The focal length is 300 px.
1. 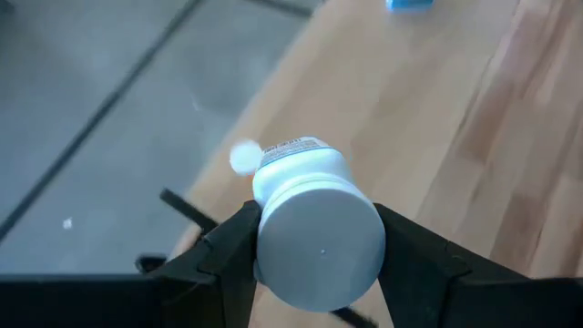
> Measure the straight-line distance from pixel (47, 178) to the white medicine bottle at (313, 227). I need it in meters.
approx. 1.92 m
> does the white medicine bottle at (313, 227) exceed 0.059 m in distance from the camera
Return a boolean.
true
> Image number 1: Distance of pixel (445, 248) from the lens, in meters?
approx. 0.07 m
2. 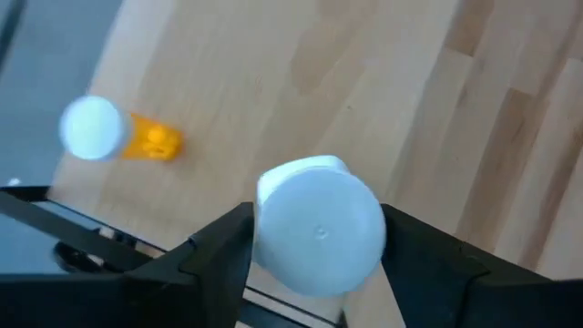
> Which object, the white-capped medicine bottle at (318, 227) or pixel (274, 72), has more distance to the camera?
pixel (274, 72)
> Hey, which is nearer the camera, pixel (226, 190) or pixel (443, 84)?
pixel (226, 190)
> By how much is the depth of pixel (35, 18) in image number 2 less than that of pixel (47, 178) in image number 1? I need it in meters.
0.30 m
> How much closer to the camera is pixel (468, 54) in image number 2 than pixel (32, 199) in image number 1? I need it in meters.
1.17 m
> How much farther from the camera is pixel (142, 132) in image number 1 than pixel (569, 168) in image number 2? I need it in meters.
1.24 m
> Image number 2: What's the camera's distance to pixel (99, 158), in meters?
approx. 0.12 m
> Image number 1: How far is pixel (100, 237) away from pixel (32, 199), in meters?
approx. 0.48 m
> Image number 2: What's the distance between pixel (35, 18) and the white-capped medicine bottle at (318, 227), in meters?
approx. 1.69 m
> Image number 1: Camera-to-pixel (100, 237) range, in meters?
approx. 1.36 m
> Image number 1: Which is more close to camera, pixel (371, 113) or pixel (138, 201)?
pixel (371, 113)
